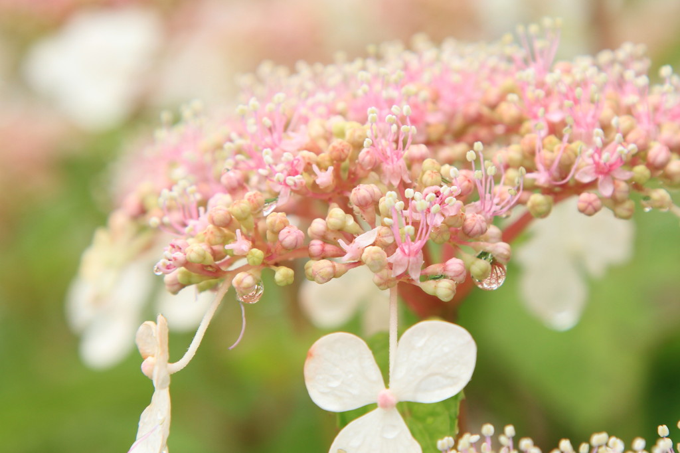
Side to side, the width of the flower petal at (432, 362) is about 0.013 m.
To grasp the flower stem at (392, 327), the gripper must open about 0.001 m.
